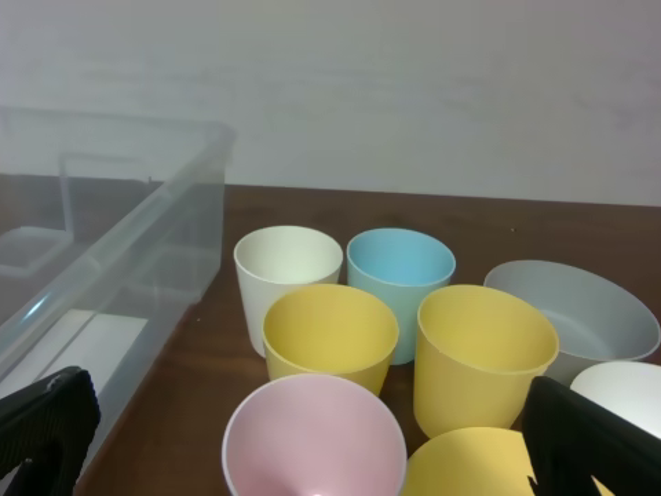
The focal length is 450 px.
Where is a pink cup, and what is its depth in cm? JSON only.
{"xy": [314, 441], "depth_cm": 23.0}
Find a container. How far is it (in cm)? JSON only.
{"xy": [46, 211], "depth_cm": 46.6}
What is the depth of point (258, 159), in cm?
59.8
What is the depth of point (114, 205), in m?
0.441
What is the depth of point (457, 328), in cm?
29.6
